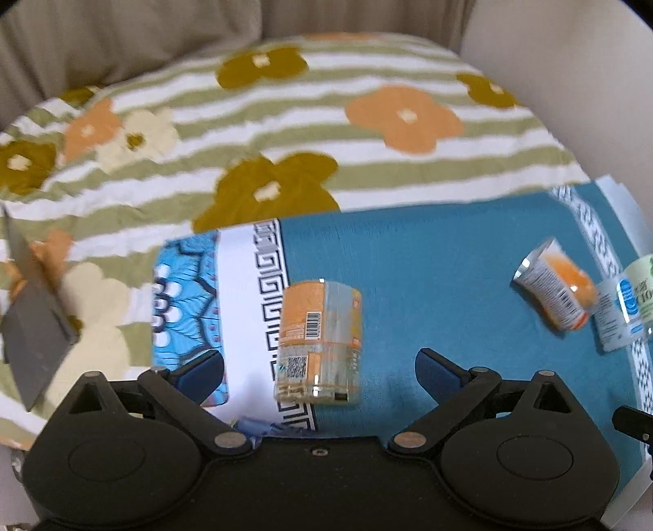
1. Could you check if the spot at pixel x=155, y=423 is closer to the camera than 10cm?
Yes
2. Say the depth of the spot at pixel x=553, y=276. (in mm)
Roughly 213mm from the viewpoint.
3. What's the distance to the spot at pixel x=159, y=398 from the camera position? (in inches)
Roughly 2.9in from the viewpoint.
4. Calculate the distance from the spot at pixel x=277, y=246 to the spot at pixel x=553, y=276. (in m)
Roughly 0.258m in a straight line.
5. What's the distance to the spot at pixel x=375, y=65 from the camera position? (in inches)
Looks like 28.8in.
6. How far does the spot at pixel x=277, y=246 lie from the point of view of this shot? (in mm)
Approximately 279mm.
